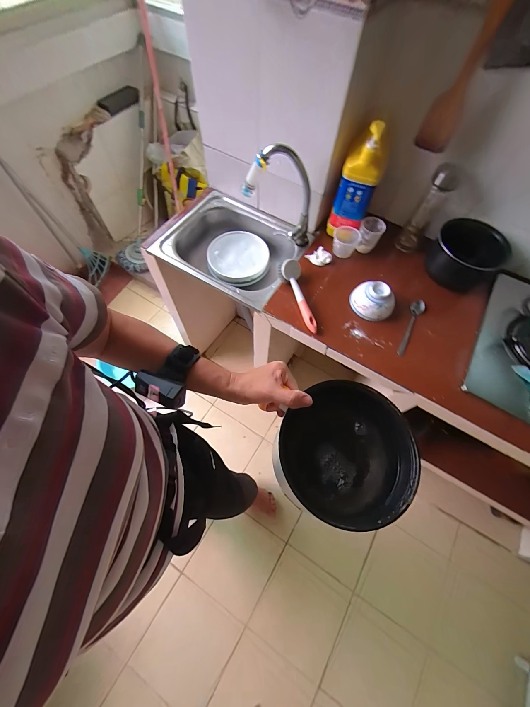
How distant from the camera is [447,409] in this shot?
2.013 feet

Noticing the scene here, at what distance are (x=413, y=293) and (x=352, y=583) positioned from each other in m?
1.113

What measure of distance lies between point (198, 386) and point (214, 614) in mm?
1150

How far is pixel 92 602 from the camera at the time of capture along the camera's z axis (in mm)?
212

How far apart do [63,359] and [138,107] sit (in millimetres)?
1949

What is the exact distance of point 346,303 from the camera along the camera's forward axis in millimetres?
700

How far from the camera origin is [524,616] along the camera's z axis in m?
1.063

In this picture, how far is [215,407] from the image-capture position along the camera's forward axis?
1.380 metres

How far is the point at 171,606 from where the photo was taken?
1.034 m

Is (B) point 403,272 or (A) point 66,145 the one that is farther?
(A) point 66,145

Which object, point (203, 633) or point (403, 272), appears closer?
point (403, 272)

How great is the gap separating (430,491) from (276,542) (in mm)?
707

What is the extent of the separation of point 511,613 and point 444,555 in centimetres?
26.6

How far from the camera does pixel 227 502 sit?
0.754m

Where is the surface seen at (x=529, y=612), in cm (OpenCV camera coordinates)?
(103.0, 100.9, 106.3)

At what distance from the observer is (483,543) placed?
3.809ft

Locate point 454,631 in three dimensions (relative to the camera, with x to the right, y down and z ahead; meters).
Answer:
(0.744, 1.089, 1.069)

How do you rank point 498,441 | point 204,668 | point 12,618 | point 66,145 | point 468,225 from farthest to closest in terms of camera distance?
point 66,145, point 204,668, point 468,225, point 498,441, point 12,618

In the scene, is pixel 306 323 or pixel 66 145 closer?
pixel 306 323

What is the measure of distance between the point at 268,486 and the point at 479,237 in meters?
1.163

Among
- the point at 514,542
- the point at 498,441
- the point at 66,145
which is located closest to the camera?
the point at 498,441

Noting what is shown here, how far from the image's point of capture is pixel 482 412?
60.6 centimetres

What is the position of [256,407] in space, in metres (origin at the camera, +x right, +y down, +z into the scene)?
(-0.042, 0.268, 1.364)
